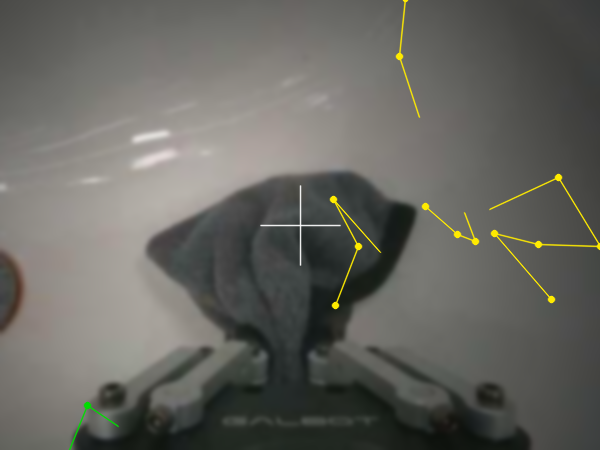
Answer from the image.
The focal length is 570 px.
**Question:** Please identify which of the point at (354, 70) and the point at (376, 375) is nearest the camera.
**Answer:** The point at (376, 375).

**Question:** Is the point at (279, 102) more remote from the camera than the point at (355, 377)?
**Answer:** Yep.

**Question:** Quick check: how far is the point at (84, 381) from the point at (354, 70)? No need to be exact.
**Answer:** 194 mm.

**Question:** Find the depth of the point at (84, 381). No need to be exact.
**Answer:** 251 mm.

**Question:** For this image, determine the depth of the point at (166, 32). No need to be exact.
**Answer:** 254 mm.

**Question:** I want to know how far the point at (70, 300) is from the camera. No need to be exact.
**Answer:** 266 mm.

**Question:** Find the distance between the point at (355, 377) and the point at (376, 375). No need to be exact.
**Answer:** 10 mm.

